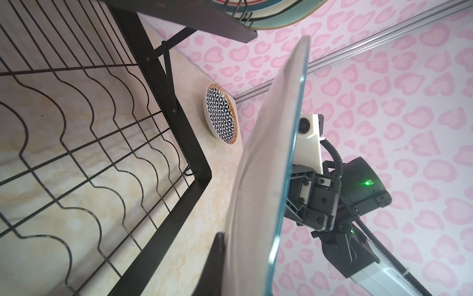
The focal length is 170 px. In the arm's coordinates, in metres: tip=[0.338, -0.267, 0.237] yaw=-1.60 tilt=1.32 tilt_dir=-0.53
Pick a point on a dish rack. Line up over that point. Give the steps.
Dish rack: pixel (106, 174)
Spot straight below the gripper: (61, 248)
Error right in the picture ≈ 0.010 m
Error up in the picture ≈ 0.086 m
Picture right, in the arm's axes = (cos(yaw), sin(yaw)) = (cos(-1.60), sin(-1.60)) = (-0.029, -1.000)
Picture up, in the arm's axes = (-sin(yaw), cos(yaw)) = (1.000, -0.029)
Move = error right × picture right + error up × picture up = 0.010 × (-0.029, -1.000) + 0.086 × (1.000, -0.029) = (0.086, -0.012) m
New position = tip + move = (0.338, -0.267) + (0.086, -0.012) = (0.424, -0.279) m
Distance to move = √(0.086² + (-0.012)²) = 0.087 m
Lined up before moving (within 0.02 m)? 0.087 ≥ 0.02, so no
